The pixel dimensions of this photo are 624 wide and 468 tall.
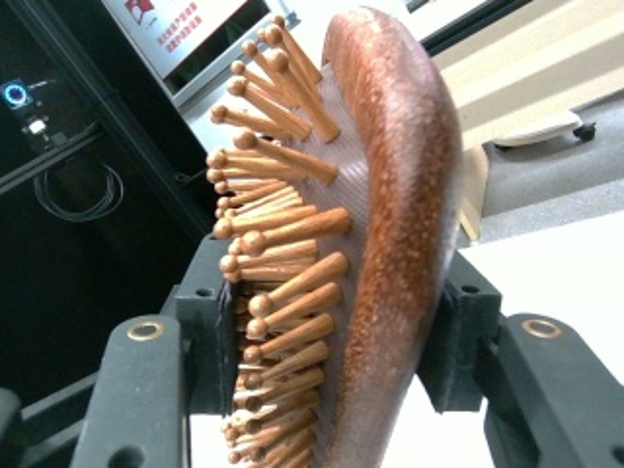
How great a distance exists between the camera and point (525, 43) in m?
1.102

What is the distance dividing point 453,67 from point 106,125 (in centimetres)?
108.2

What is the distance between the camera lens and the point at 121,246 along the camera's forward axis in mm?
1413

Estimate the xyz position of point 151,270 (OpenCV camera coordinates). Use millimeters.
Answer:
(-575, 129, 1475)

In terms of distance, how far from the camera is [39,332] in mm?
1189

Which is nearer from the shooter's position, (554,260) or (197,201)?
(554,260)

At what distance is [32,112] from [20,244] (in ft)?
1.333

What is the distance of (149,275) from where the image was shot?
1.470 meters

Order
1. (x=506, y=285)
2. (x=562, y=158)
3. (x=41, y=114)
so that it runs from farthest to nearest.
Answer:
(x=562, y=158), (x=41, y=114), (x=506, y=285)

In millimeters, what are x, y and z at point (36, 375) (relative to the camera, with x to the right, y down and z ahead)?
(-794, 407, 1161)

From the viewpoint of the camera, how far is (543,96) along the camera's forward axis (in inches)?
46.14

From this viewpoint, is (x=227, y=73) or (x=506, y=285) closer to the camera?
(x=506, y=285)

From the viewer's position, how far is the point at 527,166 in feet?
5.463

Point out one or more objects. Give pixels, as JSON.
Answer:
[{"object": "hairbrush", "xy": [379, 242]}]

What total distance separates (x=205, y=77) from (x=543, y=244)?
4.515 ft

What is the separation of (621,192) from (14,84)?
180.2cm

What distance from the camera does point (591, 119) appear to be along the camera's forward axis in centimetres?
166.7

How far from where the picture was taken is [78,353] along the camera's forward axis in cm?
126.1
